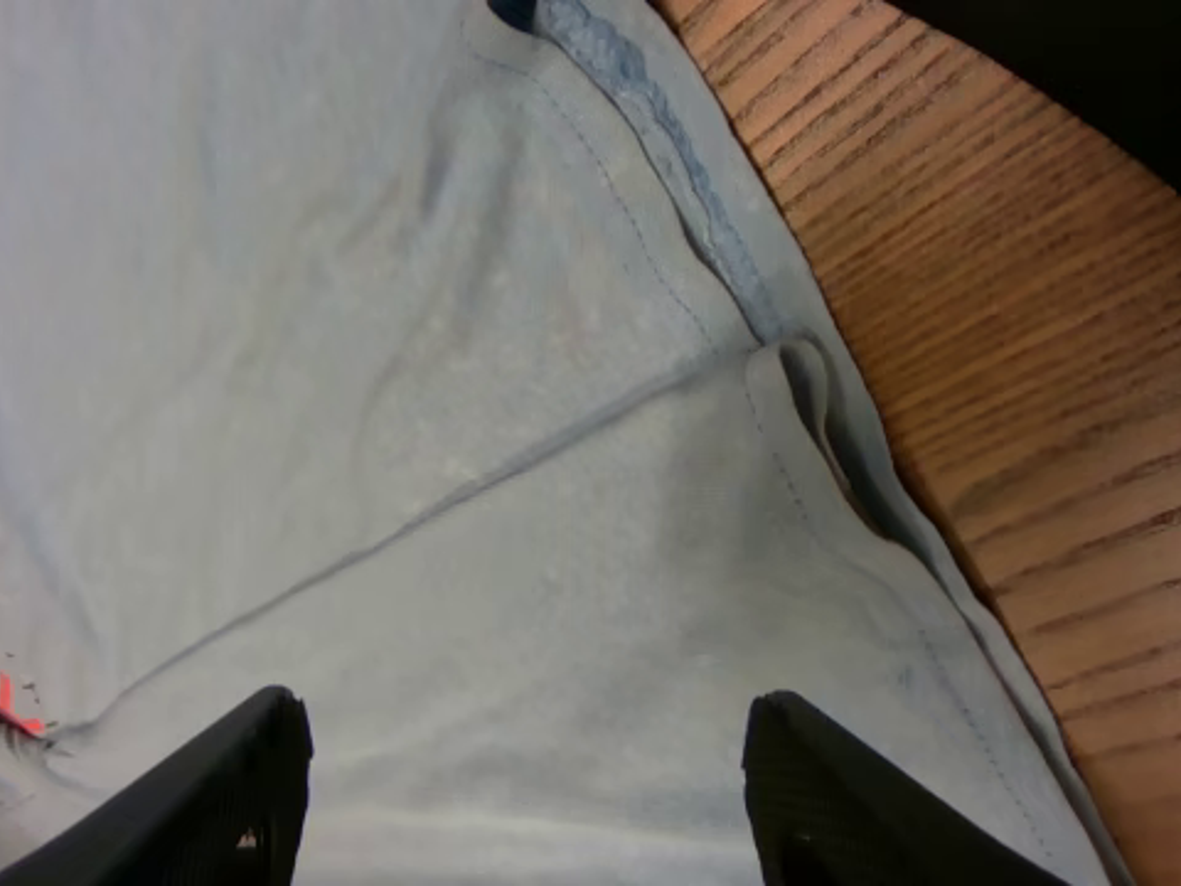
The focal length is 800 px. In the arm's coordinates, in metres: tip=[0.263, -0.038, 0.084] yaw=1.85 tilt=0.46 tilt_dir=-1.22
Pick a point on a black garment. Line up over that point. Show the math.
Black garment: at (1179, 72)
Where the gripper would land: (721, 427)
Error right in the picture ~ 0.060 m
Error up in the picture ~ 0.070 m
Picture right, in the arm's axes = (cos(yaw), sin(yaw)) = (cos(1.85), sin(1.85)) = (-0.276, 0.961)
Picture up, in the arm's axes = (-sin(yaw), cos(yaw)) = (-0.961, -0.276)
Move = error right * picture right + error up * picture up = 0.060 * (-0.276, 0.961) + 0.070 * (-0.961, -0.276) = (-0.084, 0.038) m
Goal = tip + move = (0.263, -0.038) + (-0.084, 0.038) = (0.179, 0.000) m
Length of the move = sqrt((-0.084)**2 + 0.038**2) = 0.092 m
Lined up already (within 0.02 m)? 0.092 >= 0.02, so no
